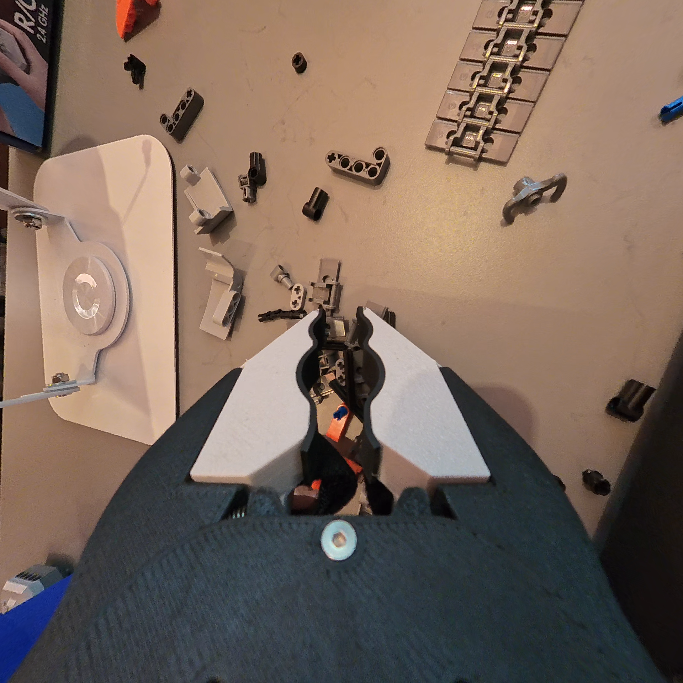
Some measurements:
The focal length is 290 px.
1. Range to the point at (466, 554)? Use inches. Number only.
1.9
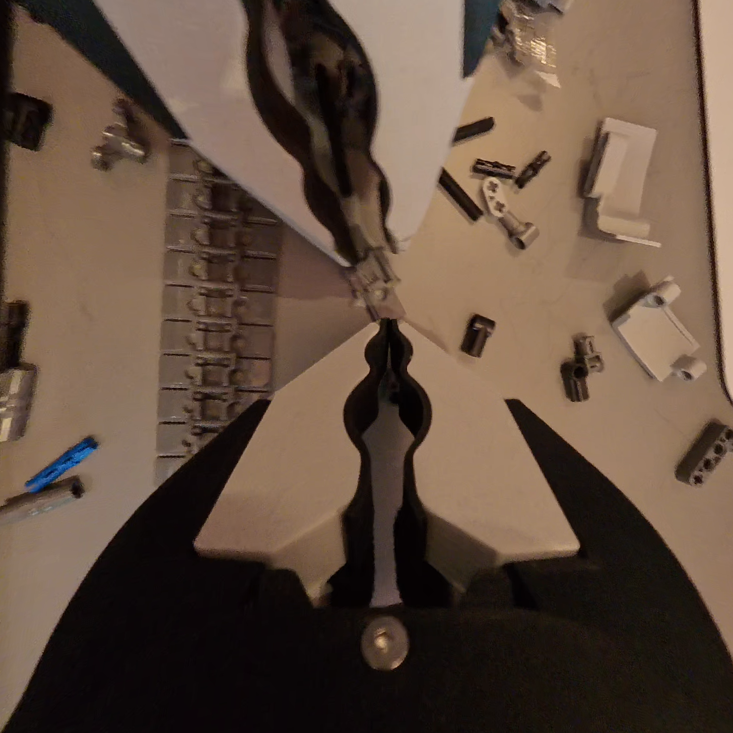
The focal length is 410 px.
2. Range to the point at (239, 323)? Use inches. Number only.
5.9
